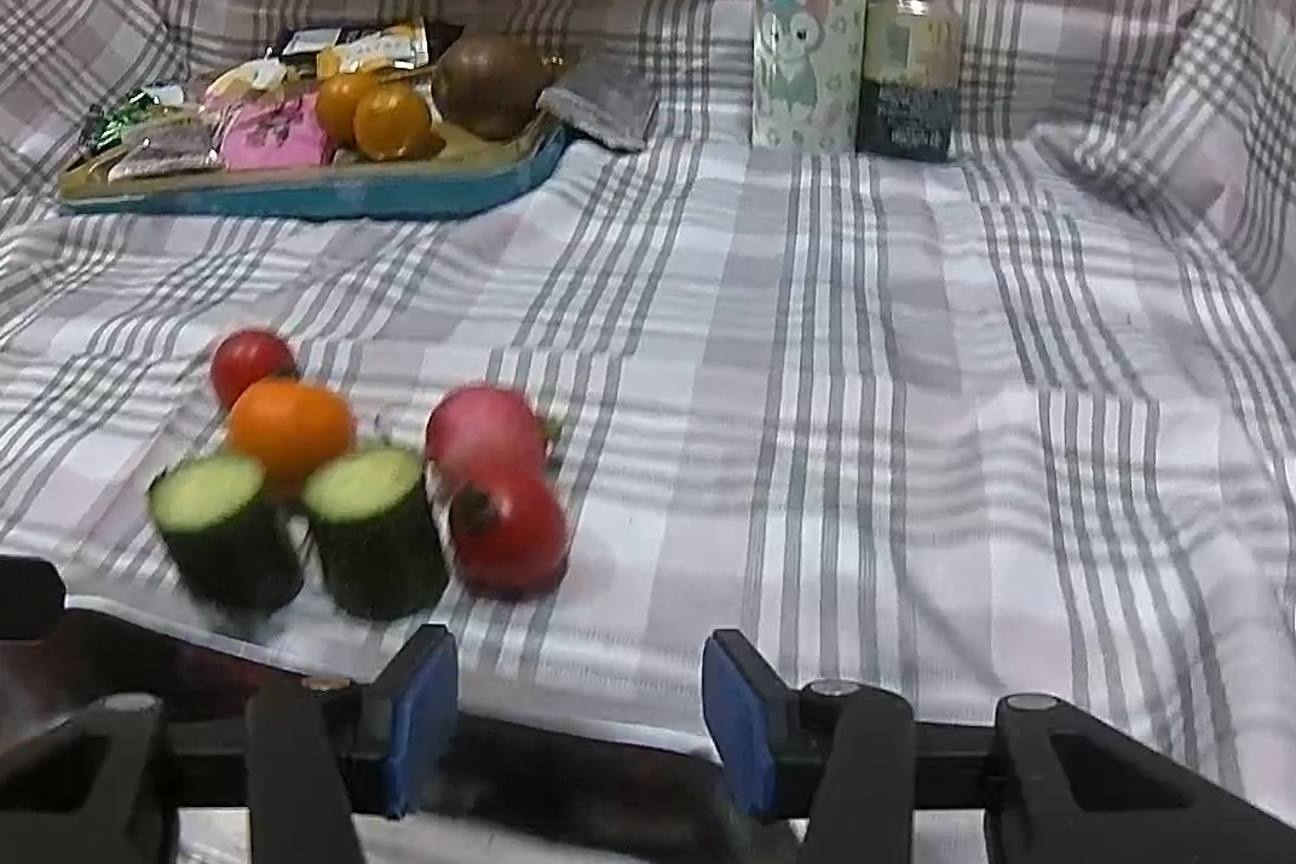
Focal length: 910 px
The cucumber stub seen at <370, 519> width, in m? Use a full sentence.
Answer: The true width of the cucumber stub seen at <370, 519> is 0.033 m.
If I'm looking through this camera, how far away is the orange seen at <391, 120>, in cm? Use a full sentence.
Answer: From where the picture was taken, the orange seen at <391, 120> is about 40.8 cm away.
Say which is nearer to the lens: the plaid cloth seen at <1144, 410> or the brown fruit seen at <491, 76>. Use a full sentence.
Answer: The nearer to the camera, of the plaid cloth seen at <1144, 410> and the brown fruit seen at <491, 76>, is the plaid cloth.
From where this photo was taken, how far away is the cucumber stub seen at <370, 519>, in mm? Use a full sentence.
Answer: In this image, the depth of the cucumber stub seen at <370, 519> is roughly 225 mm.
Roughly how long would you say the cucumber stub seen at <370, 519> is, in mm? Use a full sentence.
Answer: Lengthwise, the cucumber stub seen at <370, 519> comes in at around 47 mm.
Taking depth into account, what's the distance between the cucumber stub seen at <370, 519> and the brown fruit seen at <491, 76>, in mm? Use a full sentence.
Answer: The cucumber stub seen at <370, 519> and the brown fruit seen at <491, 76> sit about 304 mm from each other.
